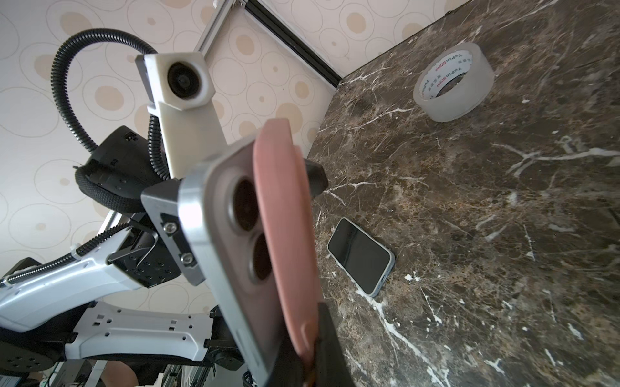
<question>Starting your eye at the phone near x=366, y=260 in the image and moving it to the tape roll, does your gaze move right or left?</question>
<answer>right</answer>
<question>If the gripper were lined up over the tape roll but meant to reach the phone, which way should it shift in the image, right or left?</question>
<answer>left</answer>
<question>In image coordinates where y increases downward, which object has the smaller y value: the tape roll or the phone?</question>
<answer>the tape roll</answer>
